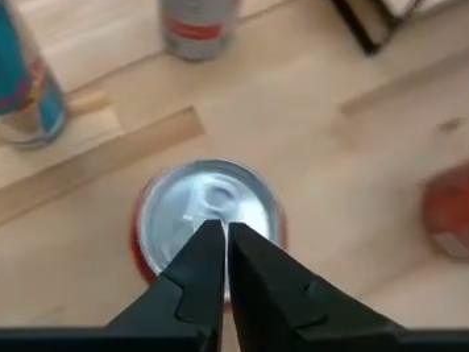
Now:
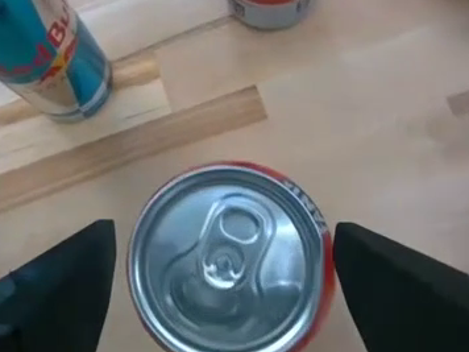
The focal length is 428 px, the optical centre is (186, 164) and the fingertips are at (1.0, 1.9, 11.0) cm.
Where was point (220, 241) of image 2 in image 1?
[205, 210]
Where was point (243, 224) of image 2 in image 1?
[219, 197]
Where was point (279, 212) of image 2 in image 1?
[243, 187]
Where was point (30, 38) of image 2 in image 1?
[13, 76]
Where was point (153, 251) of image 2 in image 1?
[158, 224]
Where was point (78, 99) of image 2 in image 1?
[44, 127]
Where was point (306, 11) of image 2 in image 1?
[226, 44]
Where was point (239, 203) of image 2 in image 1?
[215, 184]
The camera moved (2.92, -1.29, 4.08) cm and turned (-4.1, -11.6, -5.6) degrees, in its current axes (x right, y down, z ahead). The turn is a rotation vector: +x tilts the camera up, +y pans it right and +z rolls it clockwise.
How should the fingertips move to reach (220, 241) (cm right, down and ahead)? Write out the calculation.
In image 1: (205, 210)
Lens distortion: small
With the camera's turn undone = (205, 210) rotated by (4.1, 11.6, 5.6) degrees = (290, 186)
Disparity in x = 290 - 220 = 70 px
Pixels from centre = 290 - 186 = 104 px
Depth = (focal length × move right - pixels from centre × move ahead) / disparity = (428 × 2.92 - 104 × 4.08) / 70 = (1249.76 - 424.32) / 70 = 825.44 / 70 = 11.8 cm
Right of the camera = (x - centre x) × depth / focal length = (220 - 186) × 11.8 / 428 = 0.9 cm
Down from the camera = (y - centre y) × depth / focal length = (241 - 164) × 11.8 / 428 = 2.1 cm
From the fingertips = (right, down, depth) - fingertips = (0.9, 2.1, 11.8) - (1.0, 1.9, 11.0) = (-0.1, 0.2, 0.8) cm
Between the fingers? maybe
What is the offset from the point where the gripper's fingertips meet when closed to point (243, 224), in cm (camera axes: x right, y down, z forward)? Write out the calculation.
In image 1: (219, 197)
Lens distortion: small
With the camera's turn undone = (219, 197) rotated by (4.1, 11.6, 5.6) degrees = (306, 174)
Disparity in x = 306 - 243 = 63 px
Pixels from centre = 306 - 186 = 120 px
Depth = (focal length × move right - pixels from centre × move ahead) / disparity = (428 × 2.92 - 120 × 4.08) / 63 = (1249.76 - 489.6) / 63 = 760.16 / 63 = 12.1 cm
Right of the camera = (x - centre x) × depth / focal length = (243 - 186) × 12.1 / 428 = 1.6 cm
Down from the camera = (y - centre y) × depth / focal length = (224 - 164) × 12.1 / 428 = 1.7 cm
From the fingertips = (right, down, depth) - fingertips = (1.6, 1.7, 12.1) - (1.0, 1.9, 11.0) = (0.6, -0.2, 1.1) cm
Between the fingers? maybe
